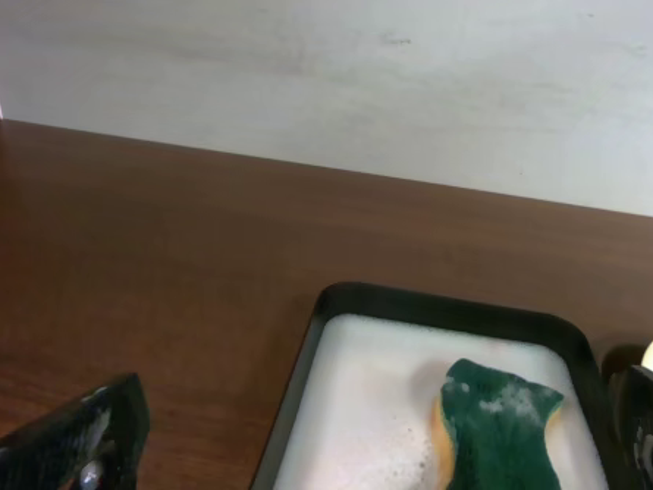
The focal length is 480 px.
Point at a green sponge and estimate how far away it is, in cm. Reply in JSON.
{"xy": [493, 408], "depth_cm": 26.5}
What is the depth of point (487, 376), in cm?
28.5
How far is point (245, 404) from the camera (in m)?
0.29
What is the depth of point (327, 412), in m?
0.28
